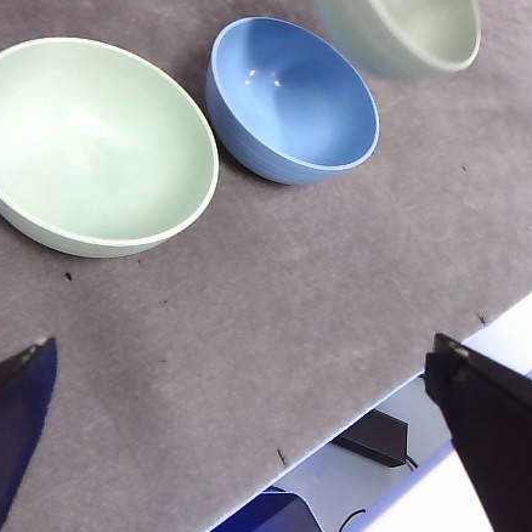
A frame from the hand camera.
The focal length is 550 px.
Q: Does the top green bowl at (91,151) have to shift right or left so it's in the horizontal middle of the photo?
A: Right.
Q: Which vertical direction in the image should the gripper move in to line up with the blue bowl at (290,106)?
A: Up.
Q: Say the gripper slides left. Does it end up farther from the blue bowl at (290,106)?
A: Yes.
